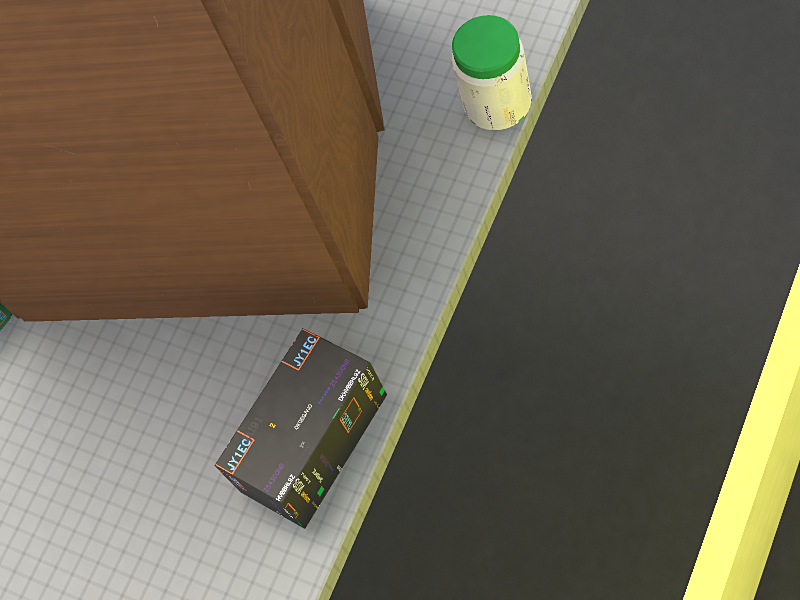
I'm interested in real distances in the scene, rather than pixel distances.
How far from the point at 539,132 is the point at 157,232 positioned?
1.32 metres

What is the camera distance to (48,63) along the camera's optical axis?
83.7 centimetres

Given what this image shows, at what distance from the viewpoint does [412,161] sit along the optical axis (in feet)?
3.98

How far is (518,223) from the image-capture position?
2.22m

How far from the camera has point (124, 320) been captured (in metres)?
1.20

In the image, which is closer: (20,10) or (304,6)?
(20,10)

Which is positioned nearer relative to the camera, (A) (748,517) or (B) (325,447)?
(A) (748,517)

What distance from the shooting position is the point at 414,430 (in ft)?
6.90

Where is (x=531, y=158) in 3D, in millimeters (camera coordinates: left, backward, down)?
(-215, -2262, -231)

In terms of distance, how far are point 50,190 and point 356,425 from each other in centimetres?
29.8

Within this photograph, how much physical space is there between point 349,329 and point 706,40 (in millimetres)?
1343

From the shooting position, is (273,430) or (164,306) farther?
(164,306)

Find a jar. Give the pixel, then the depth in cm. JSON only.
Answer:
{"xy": [491, 72], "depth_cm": 112.8}

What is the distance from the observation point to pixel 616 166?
222.8 centimetres

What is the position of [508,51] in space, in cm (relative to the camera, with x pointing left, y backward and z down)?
(-8.8, -112.8, -20.2)

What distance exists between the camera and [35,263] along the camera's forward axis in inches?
43.41

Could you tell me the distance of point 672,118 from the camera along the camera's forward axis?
2246 mm

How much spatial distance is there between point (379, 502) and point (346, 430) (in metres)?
1.01
